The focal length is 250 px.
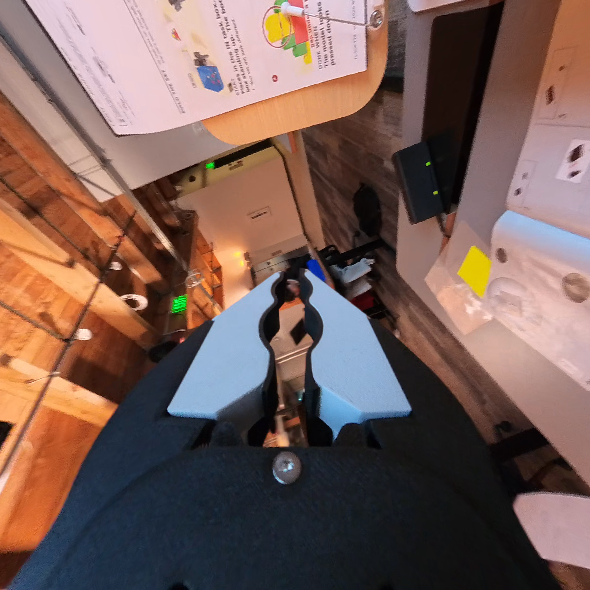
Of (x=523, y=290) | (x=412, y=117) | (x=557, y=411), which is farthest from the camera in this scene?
(x=412, y=117)

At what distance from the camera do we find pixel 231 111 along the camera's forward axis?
12.62 inches

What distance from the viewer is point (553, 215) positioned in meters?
0.28

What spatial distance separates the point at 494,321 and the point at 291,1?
525 mm

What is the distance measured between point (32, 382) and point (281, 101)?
2.80 metres

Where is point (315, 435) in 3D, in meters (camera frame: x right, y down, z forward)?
(0.187, 1.303, 2.295)

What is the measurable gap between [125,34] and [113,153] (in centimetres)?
444.4

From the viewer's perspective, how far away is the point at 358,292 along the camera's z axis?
2798 mm

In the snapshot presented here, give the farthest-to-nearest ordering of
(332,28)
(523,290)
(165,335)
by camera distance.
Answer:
(165,335) > (523,290) > (332,28)

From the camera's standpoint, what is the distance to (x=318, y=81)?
0.945 feet

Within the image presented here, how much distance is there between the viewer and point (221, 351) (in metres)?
0.08

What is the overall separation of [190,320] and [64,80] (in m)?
3.37

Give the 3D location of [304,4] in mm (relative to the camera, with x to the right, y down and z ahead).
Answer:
(9, -286, 244)

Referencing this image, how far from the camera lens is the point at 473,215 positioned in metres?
0.40

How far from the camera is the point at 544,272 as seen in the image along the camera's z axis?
0.31 meters

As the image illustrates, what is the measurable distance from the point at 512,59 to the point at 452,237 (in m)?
0.25

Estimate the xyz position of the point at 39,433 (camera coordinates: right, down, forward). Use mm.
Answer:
(-2159, 1172, 2092)

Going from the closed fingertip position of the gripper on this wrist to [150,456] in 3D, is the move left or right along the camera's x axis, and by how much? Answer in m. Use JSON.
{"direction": "left", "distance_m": 0.032}

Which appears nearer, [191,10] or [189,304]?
[191,10]

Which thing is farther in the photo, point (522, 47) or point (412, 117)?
point (412, 117)

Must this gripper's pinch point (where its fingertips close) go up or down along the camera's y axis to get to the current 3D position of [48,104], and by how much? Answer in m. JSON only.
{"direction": "up", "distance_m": 2.305}

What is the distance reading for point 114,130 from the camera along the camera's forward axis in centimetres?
41.6

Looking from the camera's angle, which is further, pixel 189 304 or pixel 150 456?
pixel 189 304

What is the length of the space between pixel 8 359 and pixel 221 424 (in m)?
2.76

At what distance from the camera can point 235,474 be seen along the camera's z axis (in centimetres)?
4.9

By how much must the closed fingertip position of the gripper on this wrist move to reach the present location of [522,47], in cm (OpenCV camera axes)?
(23.3, -24.0, 10.1)

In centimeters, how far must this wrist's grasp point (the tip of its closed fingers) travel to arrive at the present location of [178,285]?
507.8
